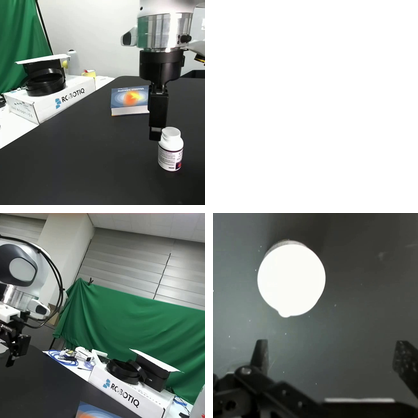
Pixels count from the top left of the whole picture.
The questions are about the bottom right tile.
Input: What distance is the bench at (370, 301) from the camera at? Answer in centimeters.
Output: 29.1 centimeters
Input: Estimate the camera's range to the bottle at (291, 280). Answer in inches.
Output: 7.4 inches
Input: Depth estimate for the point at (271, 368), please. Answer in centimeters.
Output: 30.7 centimeters
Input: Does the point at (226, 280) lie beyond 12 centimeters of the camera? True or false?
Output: True
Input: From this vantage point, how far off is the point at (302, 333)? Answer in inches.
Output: 11.6 inches
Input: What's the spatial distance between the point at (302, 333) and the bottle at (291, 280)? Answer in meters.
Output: 0.118 meters
